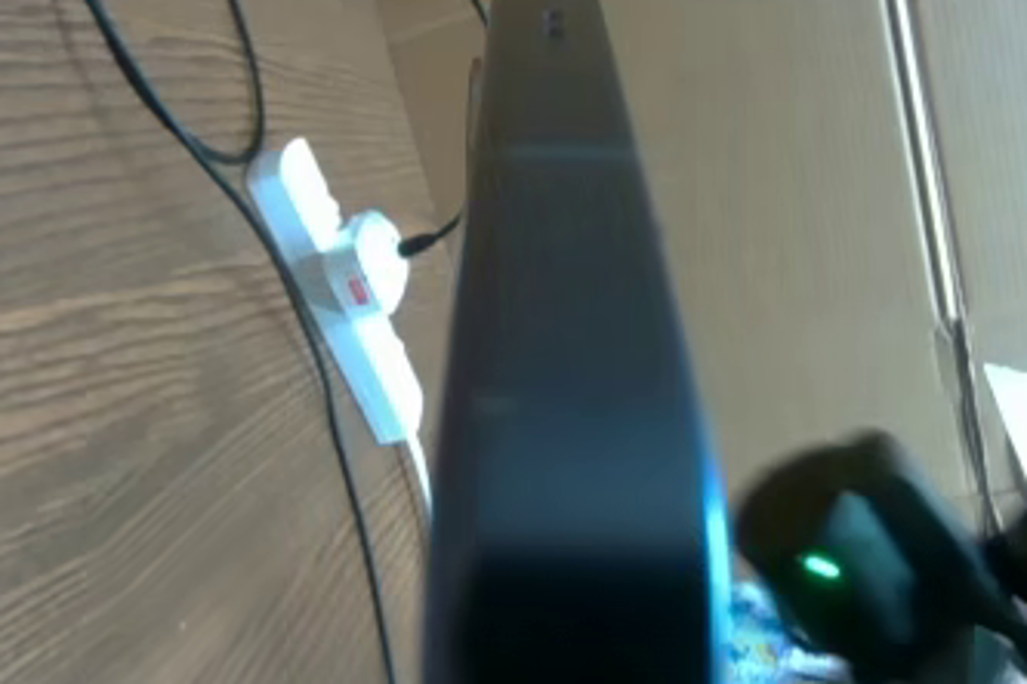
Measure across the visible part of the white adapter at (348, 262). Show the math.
Physical size ≈ 19.5 cm
Edges: (290, 145), (421, 407)
Size in the image = √((421 - 290)² + (407 - 145)²) = 293 px
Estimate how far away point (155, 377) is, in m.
0.443
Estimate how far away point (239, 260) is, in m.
0.543
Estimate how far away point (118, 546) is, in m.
0.392
